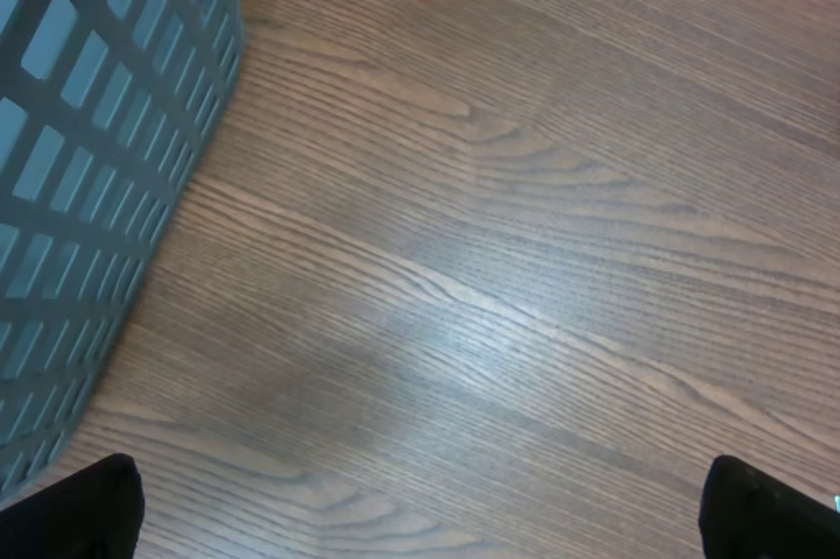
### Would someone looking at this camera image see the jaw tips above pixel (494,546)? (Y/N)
Y.

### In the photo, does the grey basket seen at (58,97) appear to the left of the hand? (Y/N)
Y

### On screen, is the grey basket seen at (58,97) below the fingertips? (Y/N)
N.

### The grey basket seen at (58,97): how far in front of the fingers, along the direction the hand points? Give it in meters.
Roughly 0.118 meters ahead of the tips.

